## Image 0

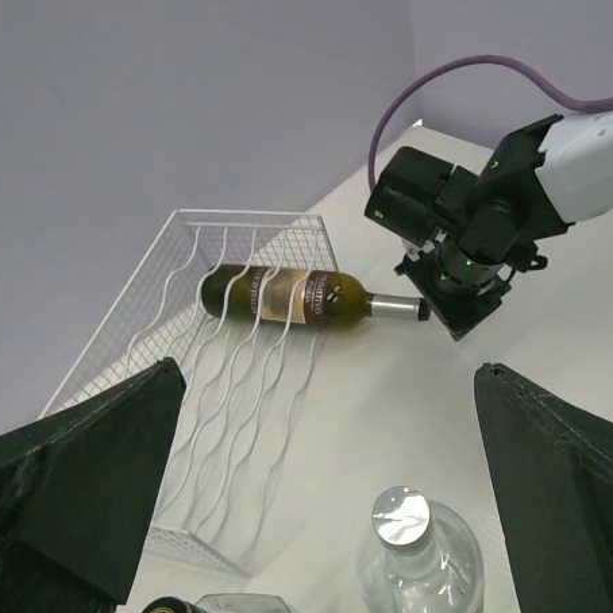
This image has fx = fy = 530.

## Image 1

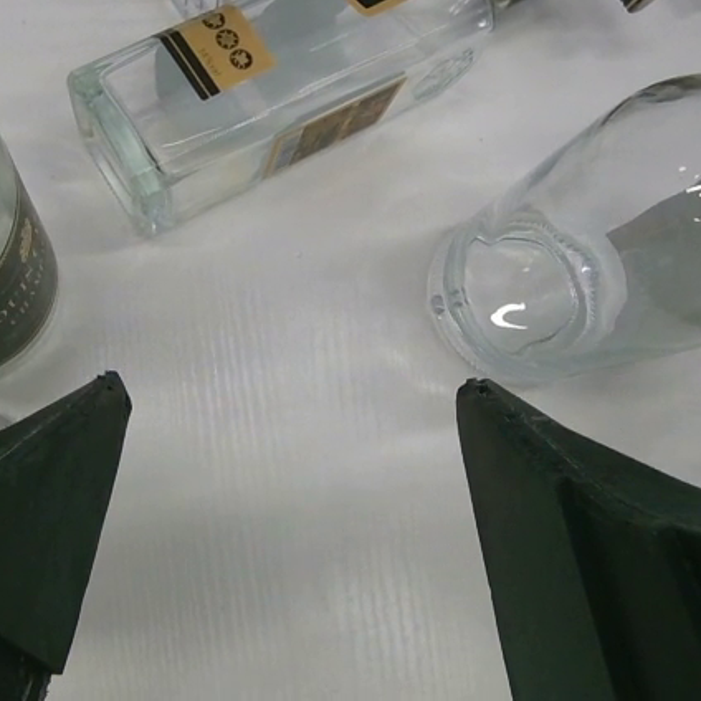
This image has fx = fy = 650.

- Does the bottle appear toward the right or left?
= left
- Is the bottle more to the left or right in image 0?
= right
